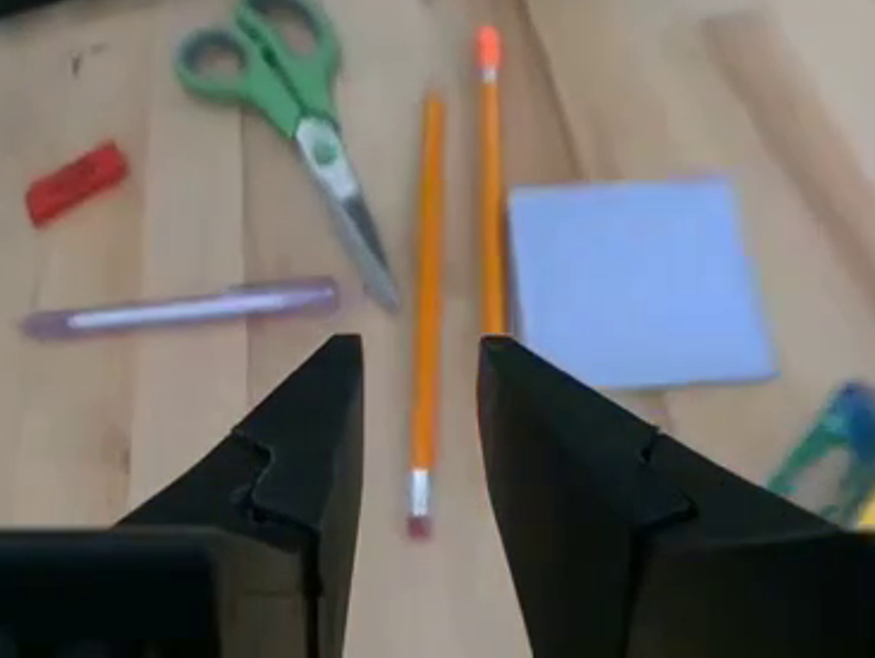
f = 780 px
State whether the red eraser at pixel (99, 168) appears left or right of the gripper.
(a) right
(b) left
(b) left
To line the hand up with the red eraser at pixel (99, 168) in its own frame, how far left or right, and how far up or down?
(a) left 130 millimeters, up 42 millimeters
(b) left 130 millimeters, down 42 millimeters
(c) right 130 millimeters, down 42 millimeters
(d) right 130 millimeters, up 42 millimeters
(b) left 130 millimeters, down 42 millimeters
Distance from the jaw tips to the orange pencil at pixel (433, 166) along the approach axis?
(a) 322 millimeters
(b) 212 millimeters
(b) 212 millimeters
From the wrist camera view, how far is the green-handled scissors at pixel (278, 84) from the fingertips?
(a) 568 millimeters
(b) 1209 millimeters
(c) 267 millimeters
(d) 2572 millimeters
(c) 267 millimeters
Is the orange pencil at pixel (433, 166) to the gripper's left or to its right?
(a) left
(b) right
(b) right
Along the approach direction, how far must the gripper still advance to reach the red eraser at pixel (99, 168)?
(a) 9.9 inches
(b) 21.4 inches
(a) 9.9 inches
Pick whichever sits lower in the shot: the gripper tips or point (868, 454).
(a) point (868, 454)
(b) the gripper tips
(a) point (868, 454)
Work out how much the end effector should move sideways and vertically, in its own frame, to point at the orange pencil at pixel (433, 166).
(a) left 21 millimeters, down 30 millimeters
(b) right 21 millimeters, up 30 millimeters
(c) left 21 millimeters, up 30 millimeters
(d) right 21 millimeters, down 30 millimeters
(d) right 21 millimeters, down 30 millimeters
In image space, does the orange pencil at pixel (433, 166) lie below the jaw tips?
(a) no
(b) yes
(a) no
